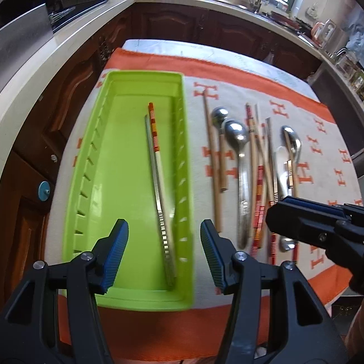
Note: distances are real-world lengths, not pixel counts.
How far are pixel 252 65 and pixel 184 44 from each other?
20.6 centimetres

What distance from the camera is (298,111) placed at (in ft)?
1.109

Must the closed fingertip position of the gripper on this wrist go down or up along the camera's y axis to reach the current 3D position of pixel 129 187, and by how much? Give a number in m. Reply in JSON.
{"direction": "up", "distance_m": 0.025}

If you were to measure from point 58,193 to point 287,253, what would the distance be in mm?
324

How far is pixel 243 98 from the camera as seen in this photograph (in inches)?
11.87

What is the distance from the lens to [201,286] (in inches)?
6.74

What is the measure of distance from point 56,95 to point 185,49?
337mm

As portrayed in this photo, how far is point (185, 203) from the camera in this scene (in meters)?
0.171

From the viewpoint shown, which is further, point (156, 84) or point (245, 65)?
point (245, 65)

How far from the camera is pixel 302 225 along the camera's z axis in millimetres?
76

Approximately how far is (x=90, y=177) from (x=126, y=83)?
0.531ft

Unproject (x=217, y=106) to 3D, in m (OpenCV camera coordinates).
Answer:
(0.065, -0.131, 0.277)

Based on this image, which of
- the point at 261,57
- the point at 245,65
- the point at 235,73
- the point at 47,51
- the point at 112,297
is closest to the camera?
the point at 112,297

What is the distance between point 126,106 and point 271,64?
965mm

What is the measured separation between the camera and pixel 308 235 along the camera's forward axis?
0.073 metres

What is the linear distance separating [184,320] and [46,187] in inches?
11.99

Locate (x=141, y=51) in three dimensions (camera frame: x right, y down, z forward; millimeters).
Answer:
(-93, -324, 327)

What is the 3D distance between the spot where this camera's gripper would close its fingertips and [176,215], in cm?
6.3

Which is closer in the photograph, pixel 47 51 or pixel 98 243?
pixel 98 243

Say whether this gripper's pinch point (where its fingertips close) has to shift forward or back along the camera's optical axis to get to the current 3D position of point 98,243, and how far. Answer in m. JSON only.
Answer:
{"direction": "back", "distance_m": 0.045}

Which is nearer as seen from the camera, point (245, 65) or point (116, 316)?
point (116, 316)

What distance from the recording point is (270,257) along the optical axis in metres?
0.191

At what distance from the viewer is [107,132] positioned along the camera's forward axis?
218 millimetres

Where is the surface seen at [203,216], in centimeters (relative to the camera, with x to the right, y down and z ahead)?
(2.6, 4.1, 20.3)

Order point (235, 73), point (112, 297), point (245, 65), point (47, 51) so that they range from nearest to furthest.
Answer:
1. point (112, 297)
2. point (47, 51)
3. point (235, 73)
4. point (245, 65)

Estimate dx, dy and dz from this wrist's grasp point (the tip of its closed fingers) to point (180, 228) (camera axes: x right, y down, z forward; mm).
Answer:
(12, 17, 43)

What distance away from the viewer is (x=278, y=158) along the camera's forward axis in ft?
0.808
